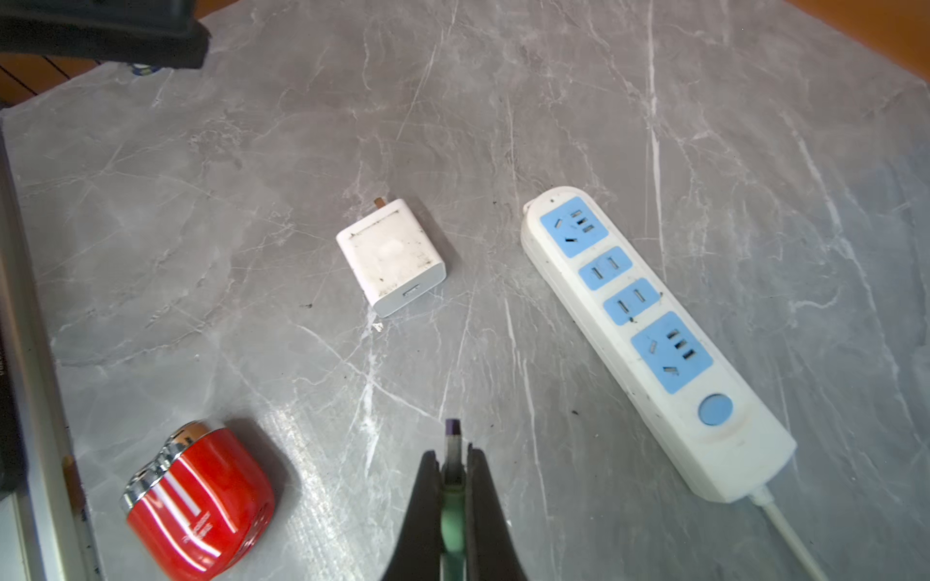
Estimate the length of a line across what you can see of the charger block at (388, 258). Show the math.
True size: about 5.2 cm
Edge pixels: (356, 279), (426, 234)
Size in the image = sqrt((426 - 356)^2 + (279 - 234)^2) = 83 px
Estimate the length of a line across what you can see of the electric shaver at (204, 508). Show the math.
True size: about 6.8 cm
Edge pixels: (158, 453), (243, 556)
Size in the image = sqrt((243 - 158)^2 + (556 - 453)^2) = 134 px
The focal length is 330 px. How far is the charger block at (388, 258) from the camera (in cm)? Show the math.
Depth = focal length * true size / size in the image = 330 * 5.2 / 83 = 20.7 cm
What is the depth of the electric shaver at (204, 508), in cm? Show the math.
Depth = focal length * true size / size in the image = 330 * 6.8 / 134 = 16.7 cm
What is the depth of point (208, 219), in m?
0.263
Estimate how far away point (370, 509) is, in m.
0.189
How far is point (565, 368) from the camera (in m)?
0.213
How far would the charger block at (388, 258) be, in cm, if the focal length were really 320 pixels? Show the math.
Depth = focal length * true size / size in the image = 320 * 5.2 / 83 = 20.0 cm
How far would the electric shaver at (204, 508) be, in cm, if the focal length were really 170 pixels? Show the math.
Depth = focal length * true size / size in the image = 170 * 6.8 / 134 = 8.6 cm
